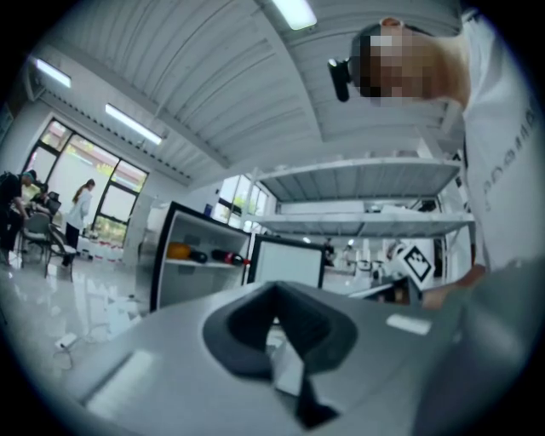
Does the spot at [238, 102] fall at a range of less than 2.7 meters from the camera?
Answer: Yes.
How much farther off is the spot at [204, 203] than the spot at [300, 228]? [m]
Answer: Roughly 2.8 meters.
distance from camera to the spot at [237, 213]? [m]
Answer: Roughly 5.1 meters.
